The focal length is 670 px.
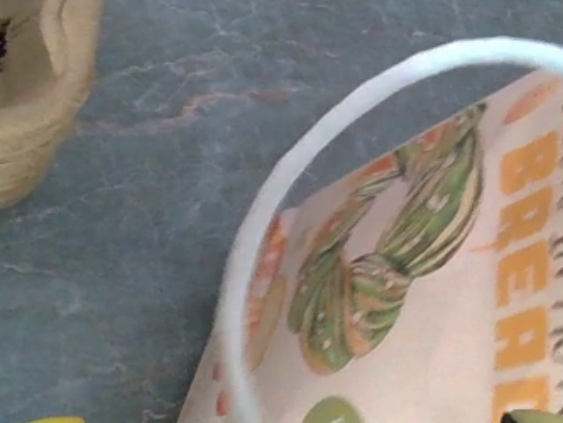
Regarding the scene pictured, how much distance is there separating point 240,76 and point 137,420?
0.22m

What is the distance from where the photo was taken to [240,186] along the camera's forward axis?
0.41 meters

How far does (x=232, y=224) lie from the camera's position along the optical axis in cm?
39.9

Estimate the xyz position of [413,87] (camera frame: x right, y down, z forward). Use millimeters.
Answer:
(102, -96, 510)

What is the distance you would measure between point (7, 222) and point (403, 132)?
11.05 inches

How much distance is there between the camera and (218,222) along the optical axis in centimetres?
39.5

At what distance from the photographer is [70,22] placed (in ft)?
0.75

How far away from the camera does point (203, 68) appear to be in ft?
1.40

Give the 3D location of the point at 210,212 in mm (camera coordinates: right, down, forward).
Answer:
(-42, 0, 395)

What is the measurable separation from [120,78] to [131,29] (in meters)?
0.04

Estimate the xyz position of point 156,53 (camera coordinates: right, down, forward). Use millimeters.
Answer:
(-78, -98, 413)

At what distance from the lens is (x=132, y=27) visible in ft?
1.35

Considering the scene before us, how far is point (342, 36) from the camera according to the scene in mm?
492

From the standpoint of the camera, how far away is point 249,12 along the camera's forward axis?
458 mm

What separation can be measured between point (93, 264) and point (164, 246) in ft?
0.14

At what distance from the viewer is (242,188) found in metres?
0.41

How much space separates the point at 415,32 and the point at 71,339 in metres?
0.36
